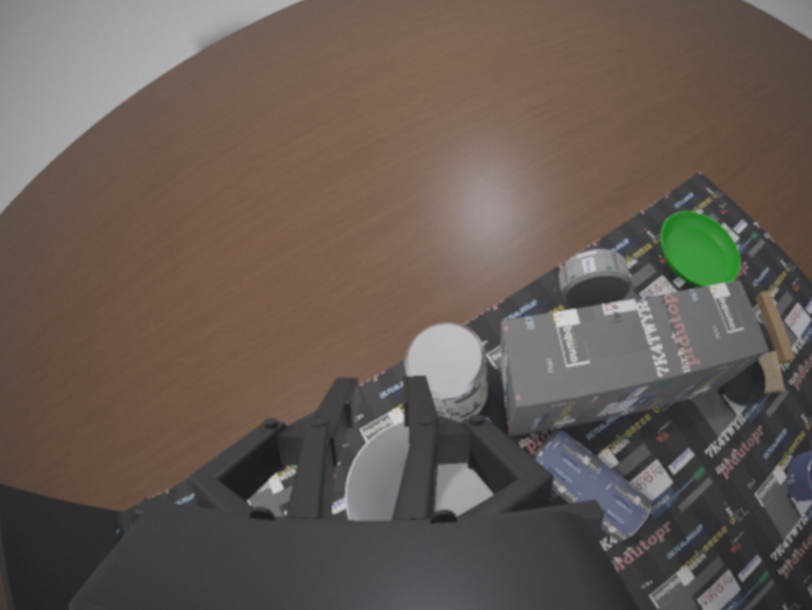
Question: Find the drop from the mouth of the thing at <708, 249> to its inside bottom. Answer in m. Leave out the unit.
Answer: 0.02

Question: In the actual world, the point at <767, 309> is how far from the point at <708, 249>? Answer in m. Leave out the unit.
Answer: 0.12

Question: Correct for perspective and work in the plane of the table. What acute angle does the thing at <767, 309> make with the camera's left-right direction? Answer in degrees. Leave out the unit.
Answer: 89

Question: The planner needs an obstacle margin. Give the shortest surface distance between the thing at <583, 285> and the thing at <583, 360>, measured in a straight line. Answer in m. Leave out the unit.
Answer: 0.05

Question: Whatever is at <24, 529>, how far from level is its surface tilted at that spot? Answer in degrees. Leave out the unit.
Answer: 90

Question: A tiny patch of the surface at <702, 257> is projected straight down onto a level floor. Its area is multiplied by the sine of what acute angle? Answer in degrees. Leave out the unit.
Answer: 90

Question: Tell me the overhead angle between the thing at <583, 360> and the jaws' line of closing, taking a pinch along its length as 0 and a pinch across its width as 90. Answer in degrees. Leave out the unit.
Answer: 1

